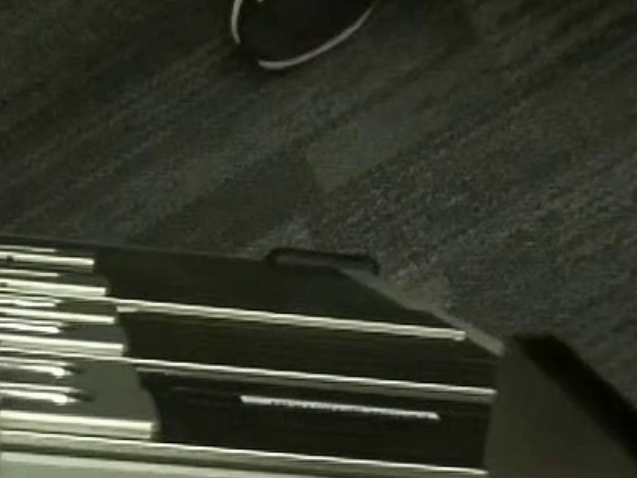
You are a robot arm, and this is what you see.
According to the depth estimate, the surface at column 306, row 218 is 126cm from the camera.
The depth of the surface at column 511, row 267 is 132cm.
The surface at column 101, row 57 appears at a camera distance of 119cm.
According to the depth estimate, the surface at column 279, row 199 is 125cm from the camera.
